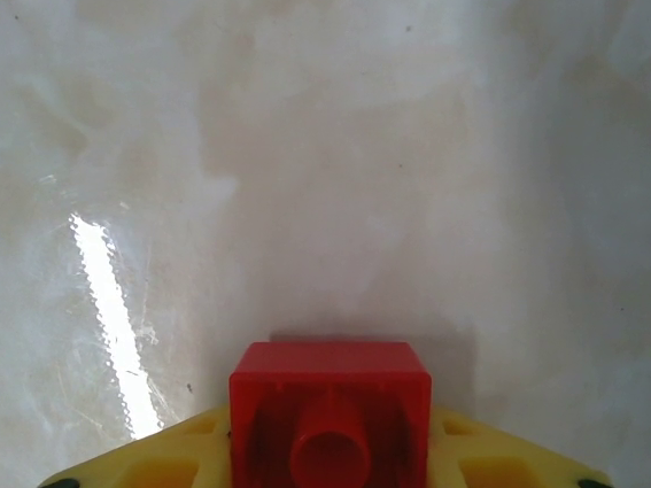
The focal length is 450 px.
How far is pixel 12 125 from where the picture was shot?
0.300 feet

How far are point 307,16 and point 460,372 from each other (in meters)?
0.078

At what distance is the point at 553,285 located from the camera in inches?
3.63

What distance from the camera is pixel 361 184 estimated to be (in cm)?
9.1

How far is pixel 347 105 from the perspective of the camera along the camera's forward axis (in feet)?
0.298

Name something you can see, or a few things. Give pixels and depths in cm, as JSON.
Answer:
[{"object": "red brick", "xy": [330, 423], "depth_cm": 6.8}]

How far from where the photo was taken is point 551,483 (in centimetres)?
6.0

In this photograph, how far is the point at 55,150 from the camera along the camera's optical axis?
0.092 metres

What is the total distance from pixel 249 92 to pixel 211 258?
3.4 centimetres

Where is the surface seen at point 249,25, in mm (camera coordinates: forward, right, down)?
(90, -15, -43)

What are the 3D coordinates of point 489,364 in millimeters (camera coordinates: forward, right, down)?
(93, 34, 25)

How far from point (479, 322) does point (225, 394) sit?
5.5cm

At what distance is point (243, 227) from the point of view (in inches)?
3.63

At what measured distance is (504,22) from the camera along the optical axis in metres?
0.090
